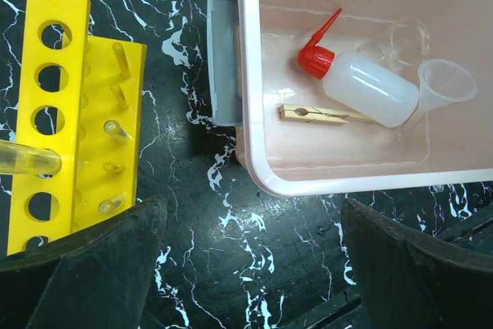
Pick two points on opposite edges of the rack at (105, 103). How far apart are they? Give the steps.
Actual size ≈ 10.8 cm
Opposite edges: (16, 124), (139, 133)
Size in pixels = √((139 − 16)² + (133 − 124)²) = 123 px
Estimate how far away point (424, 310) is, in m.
0.07
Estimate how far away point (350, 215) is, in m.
0.13
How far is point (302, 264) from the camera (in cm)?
37.5
